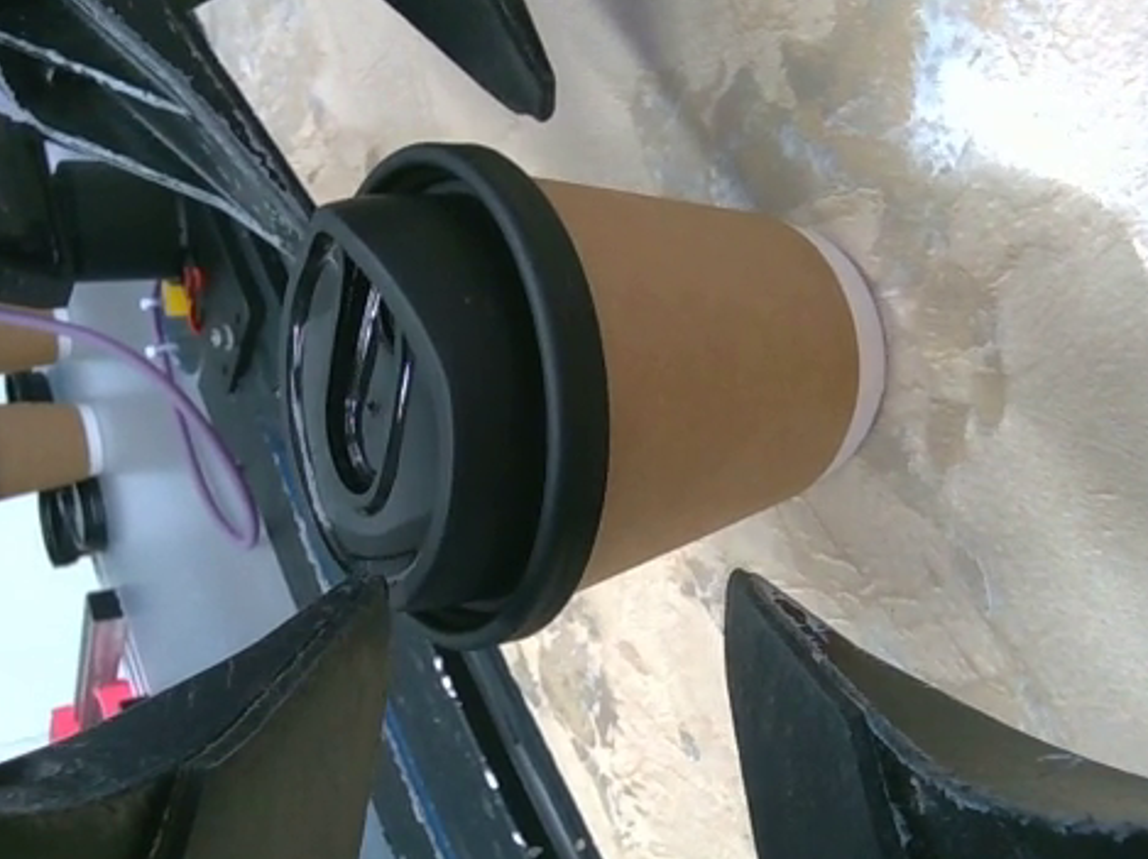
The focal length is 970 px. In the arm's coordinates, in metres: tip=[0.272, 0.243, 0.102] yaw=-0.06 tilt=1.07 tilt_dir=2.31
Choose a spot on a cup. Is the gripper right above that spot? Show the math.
Cup: at (703, 378)
Going straight down, the gripper lands at: (553, 593)
Gap right in the image ≈ 0.001 m
Gap up in the image ≈ 0.031 m
Image right, in the arm's axes = (cos(yaw), sin(yaw)) = (cos(-0.06), sin(-0.06)) = (0.998, -0.060)
Image up, in the arm's axes = (-sin(yaw), cos(yaw)) = (0.060, 0.998)
Move = gap right × image right + gap up × image up = 0.001 × (0.998, -0.060) + 0.031 × (0.060, 0.998) = (0.003, 0.031) m
Goal = tip + move = (0.272, 0.243) + (0.003, 0.031) = (0.275, 0.274) m
Length of the move = √(0.003² + 0.031²) = 0.031 m
Lined up (within 0.02 m)? 0.031 ≥ 0.02, so no
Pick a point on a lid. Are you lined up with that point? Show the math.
Lid: at (434, 427)
Going straight down, the gripper lands at: (553, 593)
Gap right in the image ≈ -0.011 m
Gap up in the image ≈ 0.025 m
Image right, in the arm's axes = (cos(yaw), sin(yaw)) = (cos(-0.06), sin(-0.06)) = (0.998, -0.060)
Image up, in the arm's axes = (-sin(yaw), cos(yaw)) = (0.060, 0.998)
Move = gap right × image right + gap up × image up = -0.011 × (0.998, -0.060) + 0.025 × (0.060, 0.998) = (-0.009, 0.026) m
Goal = tip + move = (0.272, 0.243) + (-0.009, 0.026) = (0.263, 0.269) m
Length of the move = √((-0.009)² + 0.026²) = 0.028 m
Lined up (within 0.02 m)? 0.028 ≥ 0.02, so no
